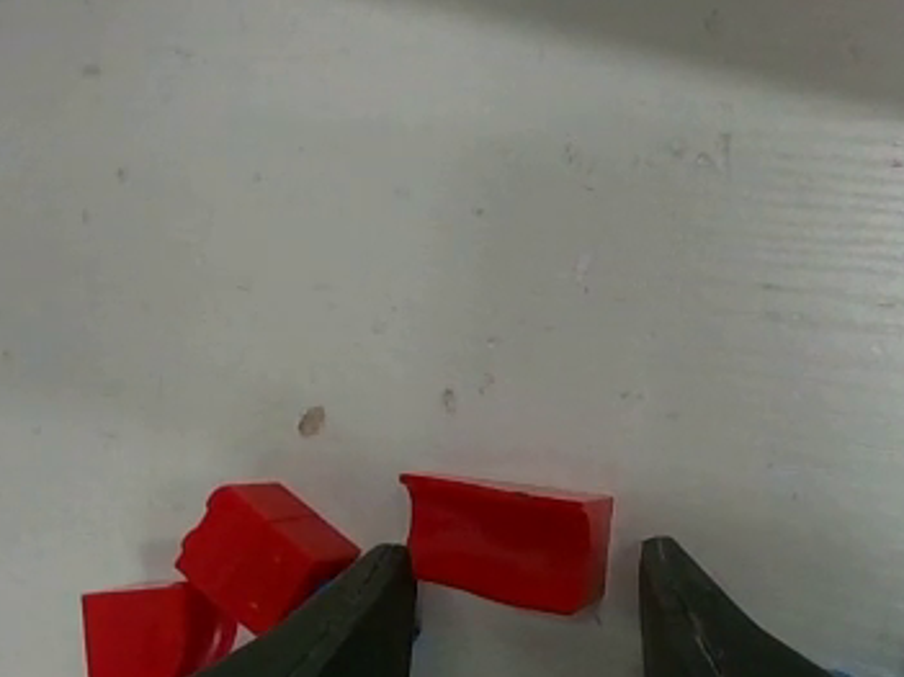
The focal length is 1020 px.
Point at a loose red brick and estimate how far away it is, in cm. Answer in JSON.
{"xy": [506, 539], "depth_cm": 14.7}
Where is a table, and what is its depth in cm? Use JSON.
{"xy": [892, 271], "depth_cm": 14.5}
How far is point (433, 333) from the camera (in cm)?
16.3
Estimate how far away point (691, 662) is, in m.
0.096
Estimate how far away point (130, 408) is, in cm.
17.9
